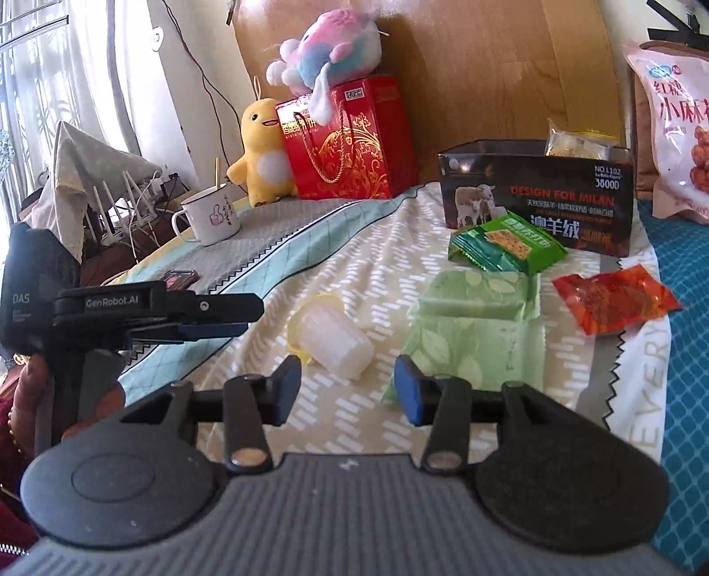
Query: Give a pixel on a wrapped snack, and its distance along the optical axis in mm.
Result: x=576, y=142, 271mm
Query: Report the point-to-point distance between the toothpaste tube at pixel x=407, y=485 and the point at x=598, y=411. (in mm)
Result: I can't answer that: there isn't a toothpaste tube in the photo.
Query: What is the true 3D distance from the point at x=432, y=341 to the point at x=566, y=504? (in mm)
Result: 140mm
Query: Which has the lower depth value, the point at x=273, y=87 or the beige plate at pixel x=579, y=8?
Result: This photo doesn't show any beige plate.
